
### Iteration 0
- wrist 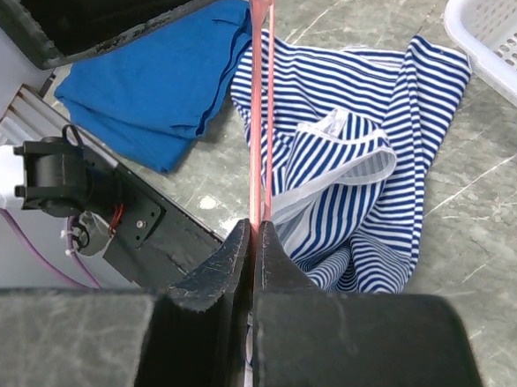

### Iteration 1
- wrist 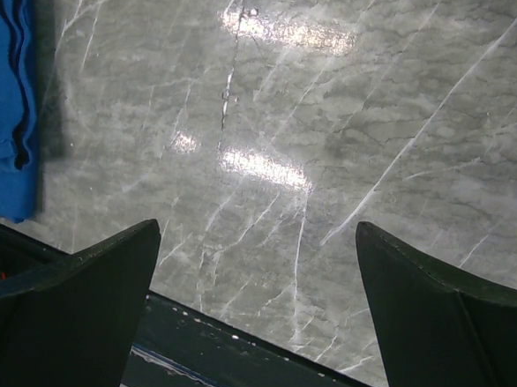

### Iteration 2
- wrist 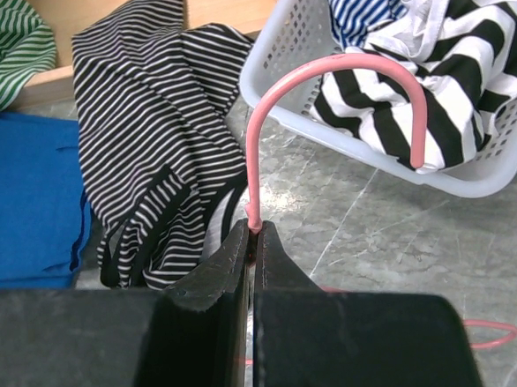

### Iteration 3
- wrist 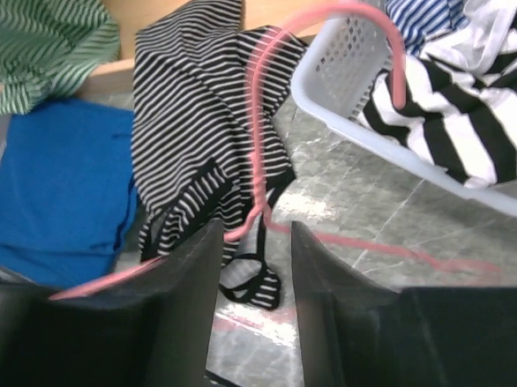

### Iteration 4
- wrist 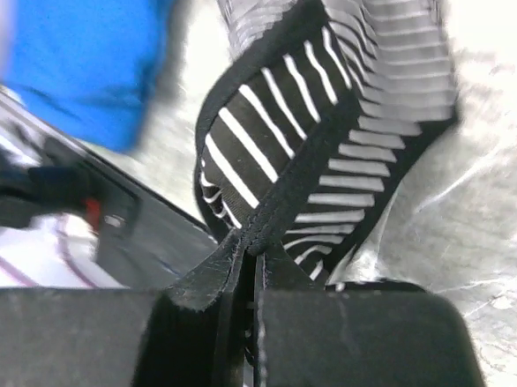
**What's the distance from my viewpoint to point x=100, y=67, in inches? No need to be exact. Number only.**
14

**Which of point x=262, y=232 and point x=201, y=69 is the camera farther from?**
point x=201, y=69

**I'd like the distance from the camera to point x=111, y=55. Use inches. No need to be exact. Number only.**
14

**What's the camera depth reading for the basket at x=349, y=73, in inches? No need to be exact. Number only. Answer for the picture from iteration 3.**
16

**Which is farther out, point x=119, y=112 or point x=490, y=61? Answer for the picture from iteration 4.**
point x=119, y=112

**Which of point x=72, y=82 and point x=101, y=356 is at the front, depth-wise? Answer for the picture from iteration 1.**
point x=101, y=356

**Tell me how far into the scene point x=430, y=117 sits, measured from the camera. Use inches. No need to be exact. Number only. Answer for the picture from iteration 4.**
9

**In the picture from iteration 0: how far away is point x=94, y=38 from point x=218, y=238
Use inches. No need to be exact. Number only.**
15

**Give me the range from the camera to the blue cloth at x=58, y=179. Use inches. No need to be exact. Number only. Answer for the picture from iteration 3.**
21

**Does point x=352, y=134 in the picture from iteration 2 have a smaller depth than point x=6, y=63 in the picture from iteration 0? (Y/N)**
Y

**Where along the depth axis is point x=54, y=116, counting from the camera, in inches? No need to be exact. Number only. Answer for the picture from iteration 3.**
22

